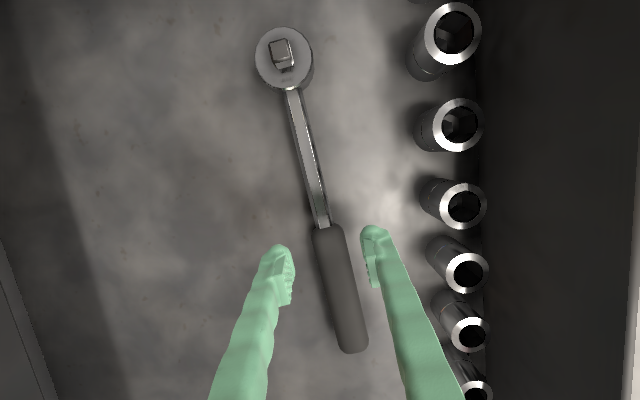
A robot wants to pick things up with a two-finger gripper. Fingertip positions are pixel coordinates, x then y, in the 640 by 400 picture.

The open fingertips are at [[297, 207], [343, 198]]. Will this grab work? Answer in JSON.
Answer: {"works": true}

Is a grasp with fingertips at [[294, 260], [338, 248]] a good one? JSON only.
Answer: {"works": false, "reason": "finger_hits_object"}

